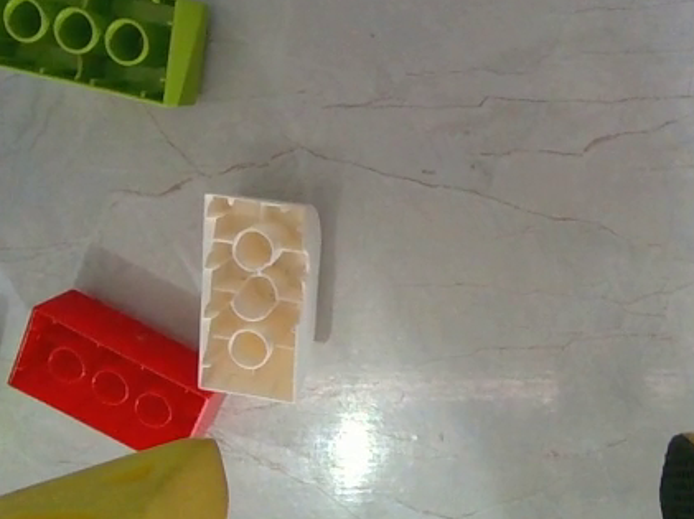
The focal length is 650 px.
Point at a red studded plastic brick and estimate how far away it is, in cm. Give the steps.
Position in the image: (91, 361)
Edge pixels: (28, 329), (210, 423)
Apparent size = √((210 − 28)² + (423 − 329)²) = 205 px
Real size ≈ 6.6 cm
Depth = focal length × real size ÷ apparent size = 650 × 6.6 ÷ 205 = 20.9 cm
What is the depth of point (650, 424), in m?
0.216
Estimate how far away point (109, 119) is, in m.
0.215
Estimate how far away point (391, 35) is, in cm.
19.9
